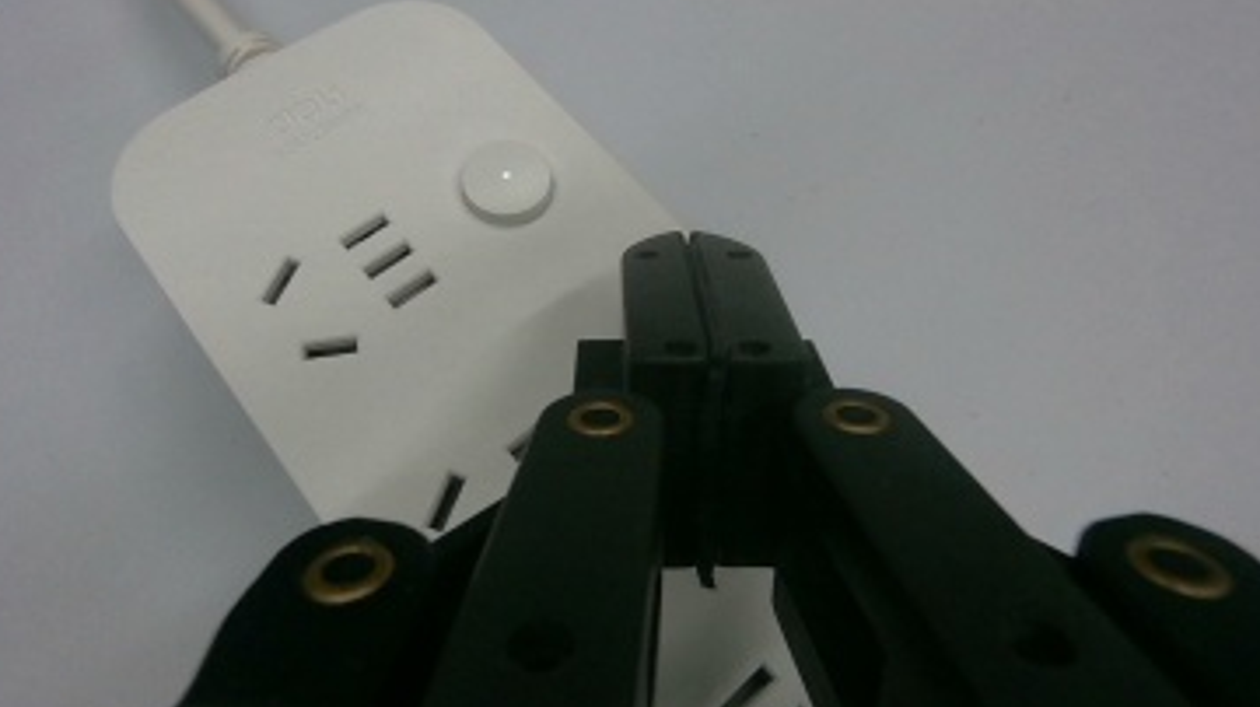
Operator: How much distance separates the camera from the button seen at (505, 183)? Measure in centimetres. Round it. Use a full sentence.
Robot: The distance between the lens and the button seen at (505, 183) is 12 cm.
